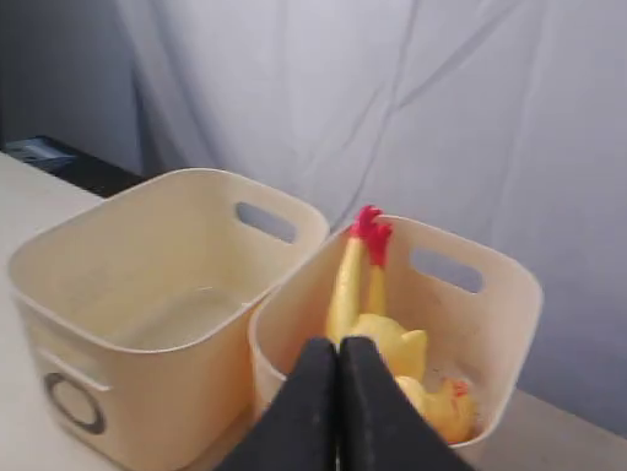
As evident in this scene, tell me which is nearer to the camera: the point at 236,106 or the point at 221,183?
the point at 221,183

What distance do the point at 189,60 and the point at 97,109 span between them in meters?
0.444

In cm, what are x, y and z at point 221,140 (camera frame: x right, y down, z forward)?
(-13.4, -13.9, 88.5)

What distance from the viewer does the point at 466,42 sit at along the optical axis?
0.607m

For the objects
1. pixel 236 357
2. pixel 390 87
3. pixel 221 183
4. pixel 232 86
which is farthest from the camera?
pixel 232 86

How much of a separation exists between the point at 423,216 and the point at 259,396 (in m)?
0.370

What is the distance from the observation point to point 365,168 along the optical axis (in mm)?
747

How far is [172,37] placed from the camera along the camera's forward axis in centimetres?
86.8

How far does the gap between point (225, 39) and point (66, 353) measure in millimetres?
490

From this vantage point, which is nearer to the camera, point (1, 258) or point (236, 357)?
point (236, 357)

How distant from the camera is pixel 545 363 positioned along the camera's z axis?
0.723m

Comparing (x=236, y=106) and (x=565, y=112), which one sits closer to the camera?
(x=565, y=112)

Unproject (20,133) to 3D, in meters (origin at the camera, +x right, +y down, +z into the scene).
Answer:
(-0.670, -0.235, 1.418)

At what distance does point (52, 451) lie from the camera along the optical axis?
49.7 cm

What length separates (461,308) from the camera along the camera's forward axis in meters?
0.584

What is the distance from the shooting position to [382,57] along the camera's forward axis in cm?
66.5

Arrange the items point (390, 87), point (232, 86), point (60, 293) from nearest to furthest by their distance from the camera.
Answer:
point (60, 293), point (390, 87), point (232, 86)

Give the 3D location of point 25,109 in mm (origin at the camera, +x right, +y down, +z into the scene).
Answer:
(-631, -277, 1358)

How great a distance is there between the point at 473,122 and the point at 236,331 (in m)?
0.356

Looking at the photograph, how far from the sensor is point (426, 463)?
74mm

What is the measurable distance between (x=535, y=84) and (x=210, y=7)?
1.391 feet

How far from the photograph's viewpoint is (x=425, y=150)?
68.9 cm

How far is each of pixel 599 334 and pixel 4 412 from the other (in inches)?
23.41
